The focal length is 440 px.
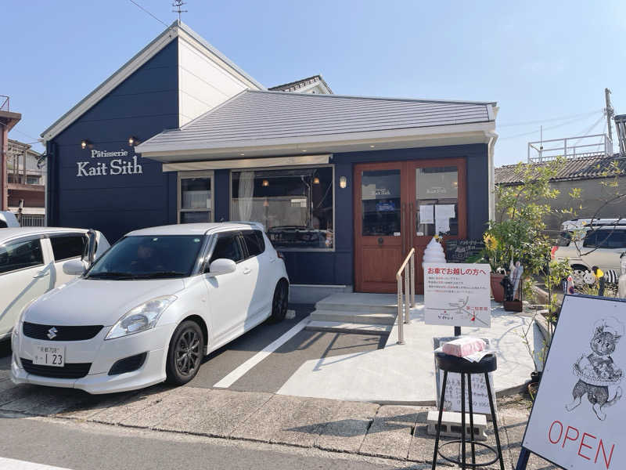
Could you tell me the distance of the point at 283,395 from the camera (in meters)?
4.02

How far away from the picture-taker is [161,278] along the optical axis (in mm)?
4613

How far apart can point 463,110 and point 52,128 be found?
8.91 m

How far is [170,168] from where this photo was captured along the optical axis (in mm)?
8898

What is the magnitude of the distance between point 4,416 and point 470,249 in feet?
21.3

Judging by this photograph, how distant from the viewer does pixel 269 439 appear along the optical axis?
10.5 ft

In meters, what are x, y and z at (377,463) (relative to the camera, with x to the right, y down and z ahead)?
(0.42, 1.49, 2.88)

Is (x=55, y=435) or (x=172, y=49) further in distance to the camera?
(x=172, y=49)

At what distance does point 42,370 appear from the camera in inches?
153

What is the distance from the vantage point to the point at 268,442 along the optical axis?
3.19 metres

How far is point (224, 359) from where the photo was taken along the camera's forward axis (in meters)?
5.07

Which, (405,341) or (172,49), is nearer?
(405,341)

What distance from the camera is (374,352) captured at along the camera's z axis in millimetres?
5102

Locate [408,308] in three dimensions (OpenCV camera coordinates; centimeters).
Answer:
(133, 102, 616)

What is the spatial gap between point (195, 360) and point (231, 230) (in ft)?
6.01

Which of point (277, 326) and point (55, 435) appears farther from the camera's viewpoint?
point (277, 326)

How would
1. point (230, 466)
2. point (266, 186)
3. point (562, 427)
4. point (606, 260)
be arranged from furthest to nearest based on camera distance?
point (606, 260) → point (266, 186) → point (230, 466) → point (562, 427)

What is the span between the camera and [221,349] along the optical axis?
5.46m

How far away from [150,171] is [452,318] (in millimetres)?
7558

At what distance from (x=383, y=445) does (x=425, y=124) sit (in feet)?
17.1

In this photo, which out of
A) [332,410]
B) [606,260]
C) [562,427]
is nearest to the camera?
[562,427]

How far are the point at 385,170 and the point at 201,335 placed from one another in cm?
480

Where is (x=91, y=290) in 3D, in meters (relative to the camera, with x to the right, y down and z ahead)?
(-2.21, 0.55, 4.41)
